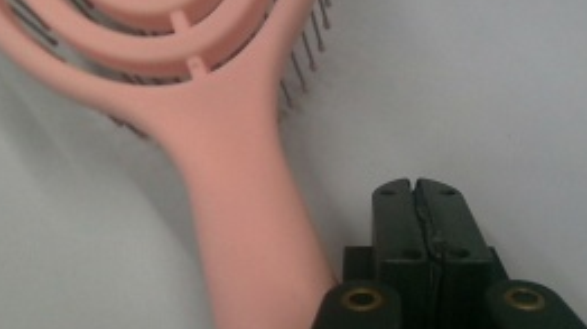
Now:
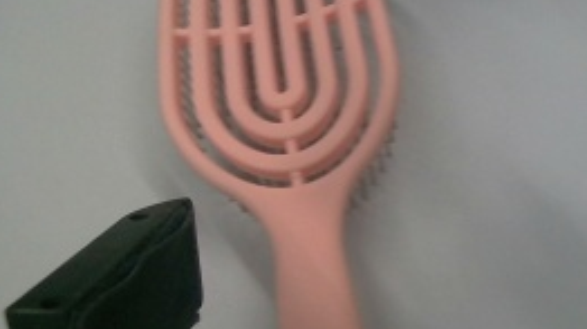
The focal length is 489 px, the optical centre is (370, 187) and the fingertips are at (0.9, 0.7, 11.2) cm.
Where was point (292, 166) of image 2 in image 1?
[187, 50]
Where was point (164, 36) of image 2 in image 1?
out of view
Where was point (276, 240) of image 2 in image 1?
[181, 154]
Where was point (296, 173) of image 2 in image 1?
[195, 59]
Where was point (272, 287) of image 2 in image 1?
[191, 236]
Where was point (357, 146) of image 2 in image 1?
[276, 5]
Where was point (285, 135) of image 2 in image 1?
[167, 5]
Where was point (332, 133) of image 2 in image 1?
out of view
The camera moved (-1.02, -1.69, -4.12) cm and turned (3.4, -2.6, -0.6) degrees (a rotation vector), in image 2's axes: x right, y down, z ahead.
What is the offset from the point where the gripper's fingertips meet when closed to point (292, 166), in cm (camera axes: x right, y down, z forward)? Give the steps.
In image 1: (187, 50)
Lens distortion: small
Corrected for the turn = (187, 50) rotated by (-3.4, 2.6, 0.6) degrees = (216, 81)
Disparity in y = 81 - 166 = -85 px
Pixels from centre = 81 - 187 = -106 px
Depth = (focal length * move down - pixels from centre * move ahead) / disparity = (489 * (-1.69) - (-106) * (-4.12)) / (-85) = (-826.41 - 436.72) / (-85) = -1263.13 / (-85) = 14.9 cm
Right of the camera = (x - centre x) * depth / focal length = (292 - 370) * 14.9 / 489 = -2.4 cm
Down from the camera = (y - centre y) * depth / focal length = (166 - 187) * 14.9 / 489 = -0.6 cm
Offset = (right, down, depth) - fingertips = (-2.4, -0.6, 14.9) - (0.9, 0.7, 11.2) = (-3.3, -1.3, 3.7) cm
Would closing now pinch that exact spot? no
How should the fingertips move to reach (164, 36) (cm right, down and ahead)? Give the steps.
In image 1: out of view, so can't triangulate
Depth by eye ≈ 14.9 cm
Right of the camera = (x - centre x) * depth / focal length = (164 - 370) * 14.9 / 489 = -6.3 cm
Down from the camera = (y - centre y) * depth / focal length = (36 - 187) * 14.9 / 489 = -4.6 cm
Offset = (right, down, depth) - fingertips = (-6.3, -4.6, 14.9) - (0.9, 0.7, 11.2) = (-7.2, -5.3, 3.7) cm
Would closing now pinch that exact spot? no
